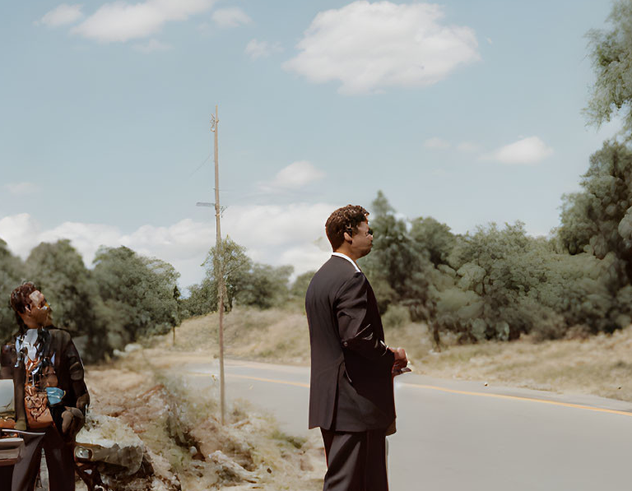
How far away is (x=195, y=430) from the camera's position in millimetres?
11788

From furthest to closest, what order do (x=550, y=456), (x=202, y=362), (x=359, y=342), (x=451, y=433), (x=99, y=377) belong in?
(x=202, y=362), (x=99, y=377), (x=451, y=433), (x=550, y=456), (x=359, y=342)

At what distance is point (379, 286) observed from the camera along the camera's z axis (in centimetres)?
5120

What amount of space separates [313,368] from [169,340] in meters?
20.9

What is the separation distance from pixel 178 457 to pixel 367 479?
4578 millimetres

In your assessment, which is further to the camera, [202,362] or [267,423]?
[202,362]

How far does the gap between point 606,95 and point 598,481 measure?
1305cm

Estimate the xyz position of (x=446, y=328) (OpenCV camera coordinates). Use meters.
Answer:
(5.05, 3.21, 42.80)

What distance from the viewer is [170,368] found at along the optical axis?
1678 centimetres

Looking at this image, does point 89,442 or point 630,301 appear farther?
point 630,301

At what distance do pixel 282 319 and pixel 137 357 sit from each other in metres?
32.5

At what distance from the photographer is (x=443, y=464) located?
11.9 metres

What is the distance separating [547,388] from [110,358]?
38.2ft

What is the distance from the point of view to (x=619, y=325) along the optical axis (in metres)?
39.5

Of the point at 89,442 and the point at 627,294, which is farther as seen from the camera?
the point at 627,294

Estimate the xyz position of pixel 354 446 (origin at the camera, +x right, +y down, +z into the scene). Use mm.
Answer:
(224, 1176, 6478)

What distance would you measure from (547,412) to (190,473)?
8.87 m

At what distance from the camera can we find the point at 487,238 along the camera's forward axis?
41257 millimetres

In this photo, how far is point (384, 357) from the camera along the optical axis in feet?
21.7

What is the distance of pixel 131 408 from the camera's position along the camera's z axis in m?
12.1

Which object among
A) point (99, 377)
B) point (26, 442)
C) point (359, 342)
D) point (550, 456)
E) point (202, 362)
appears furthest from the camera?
point (202, 362)

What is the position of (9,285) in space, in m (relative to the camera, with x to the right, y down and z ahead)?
(-10.60, 1.39, 38.61)

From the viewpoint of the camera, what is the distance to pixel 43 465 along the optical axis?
27.5ft
